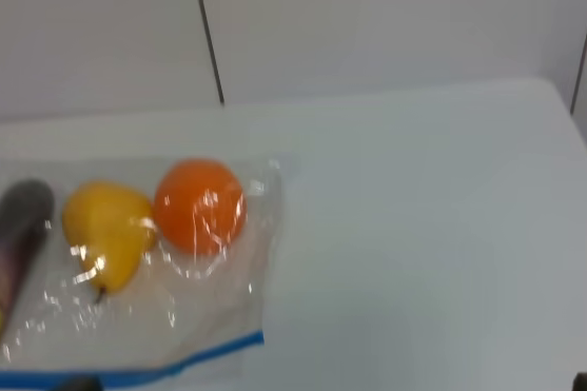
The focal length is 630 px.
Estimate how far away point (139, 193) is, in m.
0.528
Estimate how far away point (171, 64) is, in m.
0.654
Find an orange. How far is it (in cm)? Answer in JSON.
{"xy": [199, 206], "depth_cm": 50.1}
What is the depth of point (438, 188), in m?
0.543
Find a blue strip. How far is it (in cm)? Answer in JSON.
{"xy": [16, 379], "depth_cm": 43.9}
